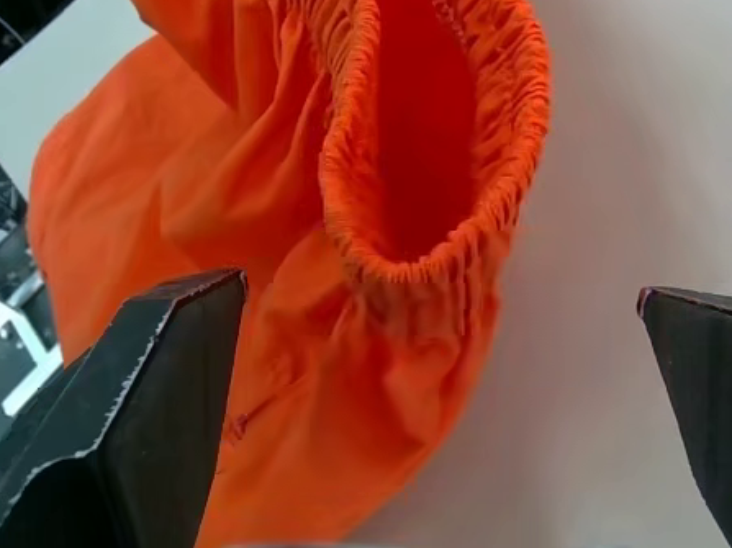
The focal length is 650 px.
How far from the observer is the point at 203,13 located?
0.689 ft

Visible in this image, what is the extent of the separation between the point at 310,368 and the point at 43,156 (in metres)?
0.238

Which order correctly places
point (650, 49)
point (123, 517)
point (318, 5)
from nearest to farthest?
point (123, 517) < point (318, 5) < point (650, 49)

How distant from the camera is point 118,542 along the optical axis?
0.206 feet

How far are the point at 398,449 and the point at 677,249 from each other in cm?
10.3

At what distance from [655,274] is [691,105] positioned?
0.224ft

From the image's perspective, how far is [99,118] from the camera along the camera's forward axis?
312 mm

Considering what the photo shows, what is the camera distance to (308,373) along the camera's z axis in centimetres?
16.8

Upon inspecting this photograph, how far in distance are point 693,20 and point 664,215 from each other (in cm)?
8.8

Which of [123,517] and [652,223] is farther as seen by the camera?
[652,223]

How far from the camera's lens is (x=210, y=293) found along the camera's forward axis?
8.7 cm

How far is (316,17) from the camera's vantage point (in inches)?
6.45

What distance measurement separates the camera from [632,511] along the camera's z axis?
15.6cm

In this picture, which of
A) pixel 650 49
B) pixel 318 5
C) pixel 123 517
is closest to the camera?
pixel 123 517

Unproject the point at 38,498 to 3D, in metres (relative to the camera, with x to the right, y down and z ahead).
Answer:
(-0.028, 0.019, 0.056)

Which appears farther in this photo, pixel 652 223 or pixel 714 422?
pixel 652 223

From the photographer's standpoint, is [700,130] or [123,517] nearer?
[123,517]

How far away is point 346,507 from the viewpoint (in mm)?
158

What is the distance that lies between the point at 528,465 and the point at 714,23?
17.3cm

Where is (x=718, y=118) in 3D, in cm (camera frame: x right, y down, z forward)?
(11.6, -5.1, 20.5)

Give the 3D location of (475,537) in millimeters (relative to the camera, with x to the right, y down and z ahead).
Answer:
(29, 69, 168)

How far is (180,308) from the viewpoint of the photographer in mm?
77

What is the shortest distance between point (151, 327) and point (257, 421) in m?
0.111
